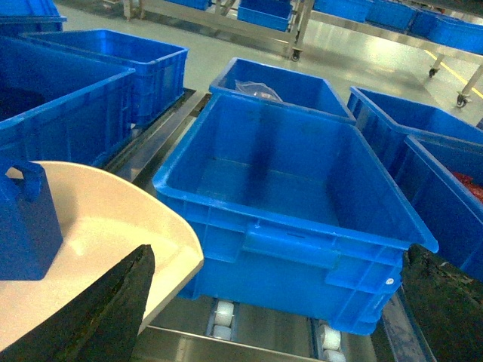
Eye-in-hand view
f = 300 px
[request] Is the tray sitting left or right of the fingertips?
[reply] left
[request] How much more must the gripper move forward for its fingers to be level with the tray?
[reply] 0.141 m
